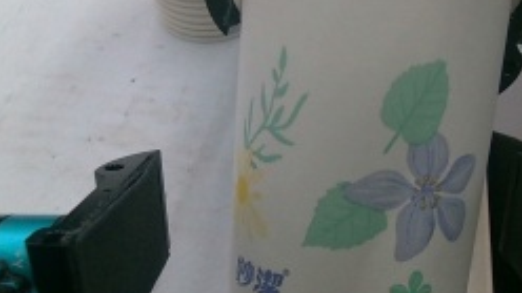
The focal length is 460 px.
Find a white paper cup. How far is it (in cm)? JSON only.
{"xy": [377, 5], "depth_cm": 6.6}
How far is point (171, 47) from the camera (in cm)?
29.6
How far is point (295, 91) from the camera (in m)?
0.08
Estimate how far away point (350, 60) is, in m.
0.07
